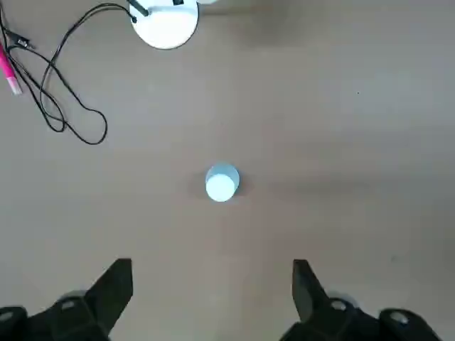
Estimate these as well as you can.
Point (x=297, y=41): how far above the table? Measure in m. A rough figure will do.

0.00 meters

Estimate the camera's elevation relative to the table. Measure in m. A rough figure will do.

0.61 meters

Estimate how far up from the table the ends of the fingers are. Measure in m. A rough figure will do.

0.47 meters

